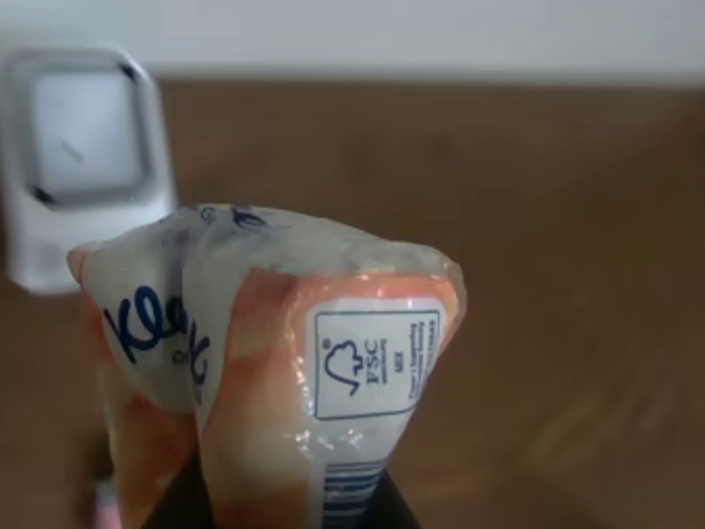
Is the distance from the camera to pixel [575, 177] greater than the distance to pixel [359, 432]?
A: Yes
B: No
A: Yes
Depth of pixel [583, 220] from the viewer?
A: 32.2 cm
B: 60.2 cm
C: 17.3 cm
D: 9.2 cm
B: 60.2 cm
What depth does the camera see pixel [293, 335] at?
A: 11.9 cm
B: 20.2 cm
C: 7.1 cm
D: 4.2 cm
C: 7.1 cm
